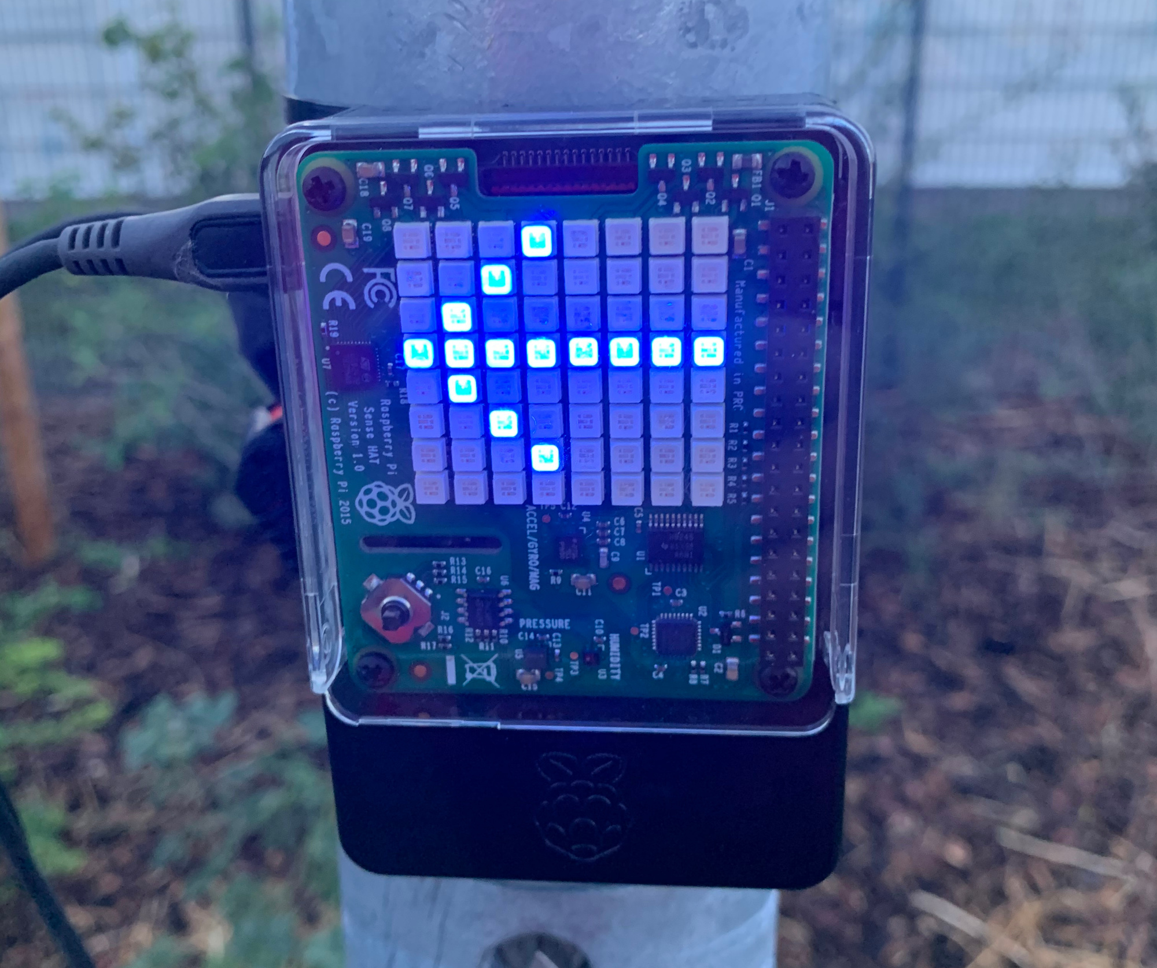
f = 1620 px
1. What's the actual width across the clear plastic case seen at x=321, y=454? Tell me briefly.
Looks like 7.1 centimeters.
